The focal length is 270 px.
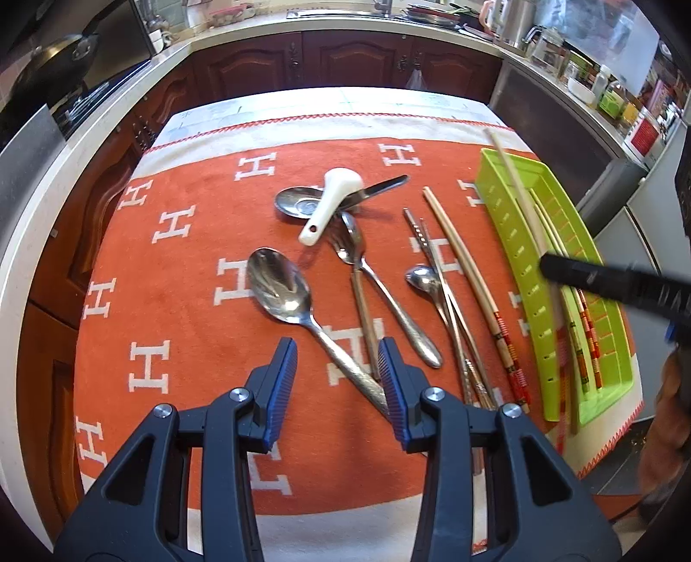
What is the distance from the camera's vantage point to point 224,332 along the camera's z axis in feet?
0.63

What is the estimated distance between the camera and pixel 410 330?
19.4 cm

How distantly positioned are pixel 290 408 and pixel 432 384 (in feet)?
0.34

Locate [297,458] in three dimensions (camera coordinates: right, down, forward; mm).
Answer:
(-28, 128, 148)

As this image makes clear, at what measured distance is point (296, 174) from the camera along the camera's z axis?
0.28 metres

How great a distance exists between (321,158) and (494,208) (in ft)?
0.68

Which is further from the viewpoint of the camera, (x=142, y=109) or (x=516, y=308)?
(x=142, y=109)

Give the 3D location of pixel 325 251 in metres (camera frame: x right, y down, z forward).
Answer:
(-0.011, -0.018, 0.230)

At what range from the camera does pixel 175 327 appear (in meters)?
0.19

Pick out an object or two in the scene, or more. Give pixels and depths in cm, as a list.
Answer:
- green tray (508,225): 22.5 cm
- big spoon (281,285): 19.4 cm
- orange cloth (182,268): 21.7 cm

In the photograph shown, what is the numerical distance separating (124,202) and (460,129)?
51.2cm

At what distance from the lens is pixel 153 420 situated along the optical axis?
58 millimetres

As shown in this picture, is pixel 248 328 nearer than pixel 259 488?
No

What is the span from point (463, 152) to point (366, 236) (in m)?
0.22

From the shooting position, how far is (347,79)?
0.73m

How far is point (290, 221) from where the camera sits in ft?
0.80

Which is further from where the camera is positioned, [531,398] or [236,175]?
[236,175]

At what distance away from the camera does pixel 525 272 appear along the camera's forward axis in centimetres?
20.4
